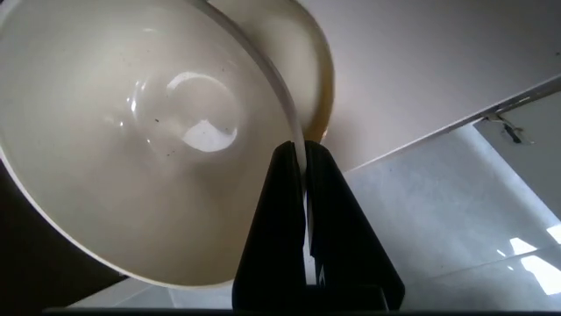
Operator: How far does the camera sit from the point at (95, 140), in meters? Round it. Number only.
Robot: 0.18
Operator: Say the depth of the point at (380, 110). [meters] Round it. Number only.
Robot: 0.21
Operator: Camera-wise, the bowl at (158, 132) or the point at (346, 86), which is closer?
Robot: bowl at (158, 132)
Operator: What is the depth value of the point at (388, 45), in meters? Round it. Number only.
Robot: 0.21
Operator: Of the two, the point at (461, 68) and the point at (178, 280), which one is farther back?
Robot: point at (461, 68)
